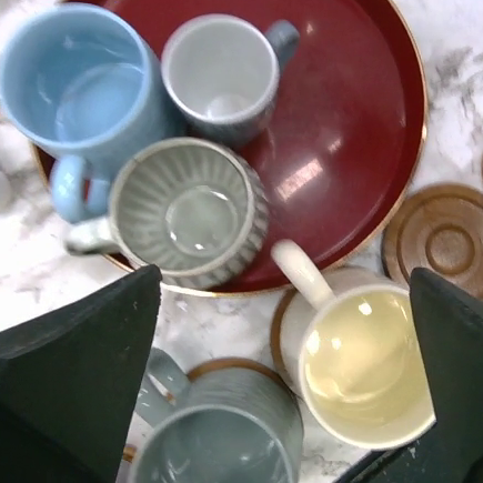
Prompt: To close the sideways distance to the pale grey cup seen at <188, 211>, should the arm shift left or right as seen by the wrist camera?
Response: left

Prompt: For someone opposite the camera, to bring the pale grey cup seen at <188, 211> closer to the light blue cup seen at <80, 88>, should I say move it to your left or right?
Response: right

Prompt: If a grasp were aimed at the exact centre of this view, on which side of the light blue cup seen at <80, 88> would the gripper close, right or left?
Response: right

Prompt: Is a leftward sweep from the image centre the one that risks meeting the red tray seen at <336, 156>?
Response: no

